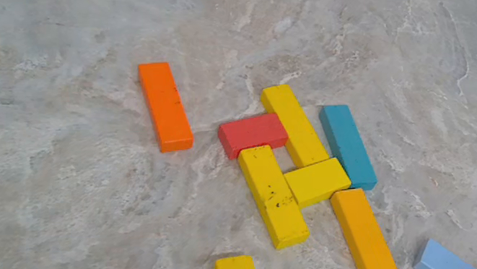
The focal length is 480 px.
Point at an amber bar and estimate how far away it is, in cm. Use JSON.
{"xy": [365, 238], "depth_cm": 41.7}
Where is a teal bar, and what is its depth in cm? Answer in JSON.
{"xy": [347, 144], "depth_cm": 46.6}
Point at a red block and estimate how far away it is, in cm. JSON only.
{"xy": [250, 133], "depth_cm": 43.9}
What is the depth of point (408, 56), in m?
0.582
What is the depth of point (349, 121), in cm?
48.2
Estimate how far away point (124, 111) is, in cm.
42.8
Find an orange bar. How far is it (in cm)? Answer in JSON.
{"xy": [163, 104], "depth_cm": 43.0}
